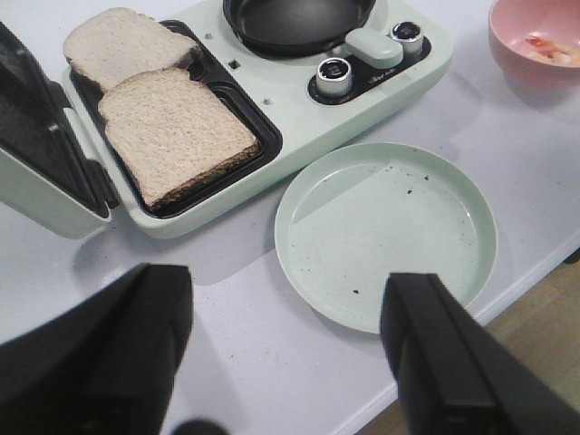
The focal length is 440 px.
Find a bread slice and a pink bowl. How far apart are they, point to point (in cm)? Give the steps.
Bread slice: pixel (178, 138), depth: about 39.2 cm
Pink bowl: pixel (517, 20), depth: about 49.3 cm
Difference in the image plane: about 37.6 cm
Depth difference = 49.3 - 39.2 = 10.1 cm
Distance = sqrt(difference in the image plane^2 + depth difference^2) = sqrt(37.6^2 + 10.1^2) = 38.9 cm
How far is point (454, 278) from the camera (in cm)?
36.6
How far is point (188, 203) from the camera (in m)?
0.369
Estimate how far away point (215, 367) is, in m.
0.353
